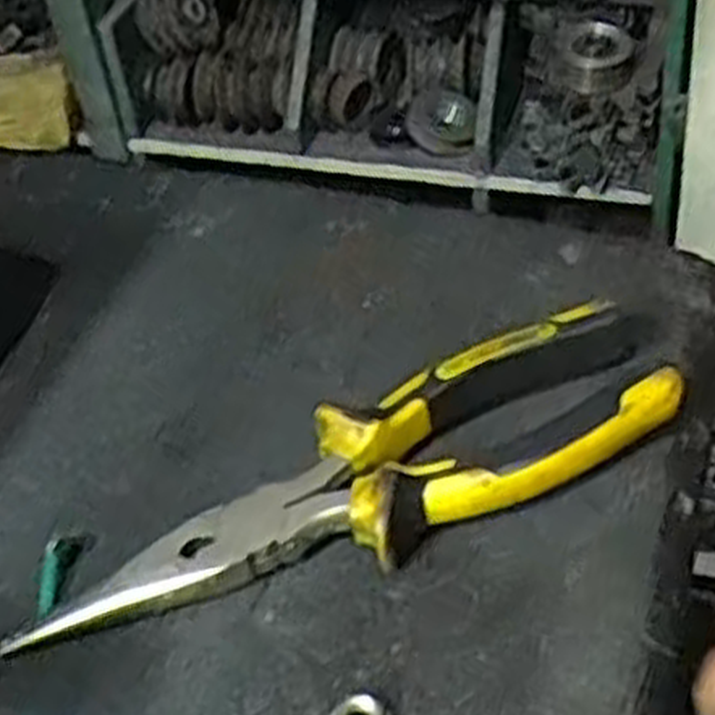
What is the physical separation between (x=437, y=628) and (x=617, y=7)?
0.986 m

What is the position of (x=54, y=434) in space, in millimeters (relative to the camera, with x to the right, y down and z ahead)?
(-98, 25, 374)

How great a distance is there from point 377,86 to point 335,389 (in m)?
1.022

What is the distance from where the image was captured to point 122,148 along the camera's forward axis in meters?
1.387

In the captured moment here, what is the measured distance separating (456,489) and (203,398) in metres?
0.105

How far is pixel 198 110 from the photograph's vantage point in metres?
1.331

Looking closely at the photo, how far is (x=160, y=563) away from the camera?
318 mm

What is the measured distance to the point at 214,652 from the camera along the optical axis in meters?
0.311

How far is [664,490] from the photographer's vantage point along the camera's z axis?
1.092ft

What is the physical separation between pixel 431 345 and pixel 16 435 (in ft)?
0.455

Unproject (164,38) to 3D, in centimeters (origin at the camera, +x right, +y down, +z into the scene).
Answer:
(-22.3, -36.8, 131.7)

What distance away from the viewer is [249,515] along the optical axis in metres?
0.323

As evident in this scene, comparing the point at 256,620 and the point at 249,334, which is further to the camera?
the point at 249,334

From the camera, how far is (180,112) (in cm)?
133.7

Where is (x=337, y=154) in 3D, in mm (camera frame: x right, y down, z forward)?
(-23, -234, 1314)

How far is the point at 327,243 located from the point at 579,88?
79.6 cm

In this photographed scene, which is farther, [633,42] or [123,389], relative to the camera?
[633,42]

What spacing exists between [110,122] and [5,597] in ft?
3.656

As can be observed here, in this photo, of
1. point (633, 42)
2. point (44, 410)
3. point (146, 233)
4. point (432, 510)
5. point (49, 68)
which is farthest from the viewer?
point (49, 68)

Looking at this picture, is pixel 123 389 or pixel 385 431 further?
pixel 123 389

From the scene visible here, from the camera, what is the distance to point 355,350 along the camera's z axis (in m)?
0.391

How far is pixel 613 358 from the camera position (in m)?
0.368

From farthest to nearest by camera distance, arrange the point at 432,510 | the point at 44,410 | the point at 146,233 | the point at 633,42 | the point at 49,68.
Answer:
1. the point at 49,68
2. the point at 633,42
3. the point at 146,233
4. the point at 44,410
5. the point at 432,510
